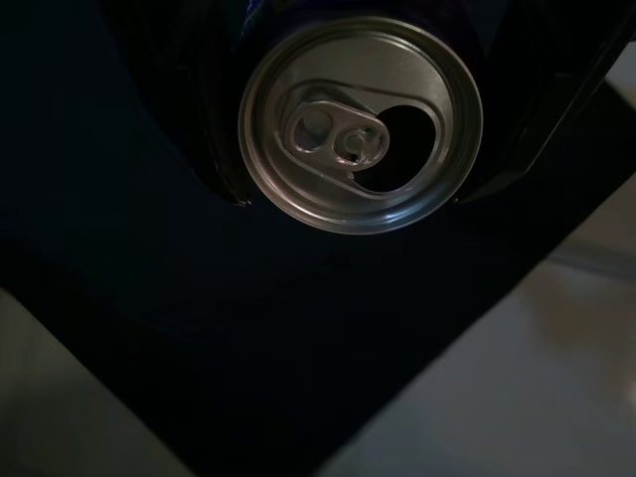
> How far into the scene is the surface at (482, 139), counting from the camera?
8.9cm
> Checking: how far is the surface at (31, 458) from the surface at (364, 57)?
108.6cm
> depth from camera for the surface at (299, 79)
7.5cm
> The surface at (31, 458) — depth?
82.4cm
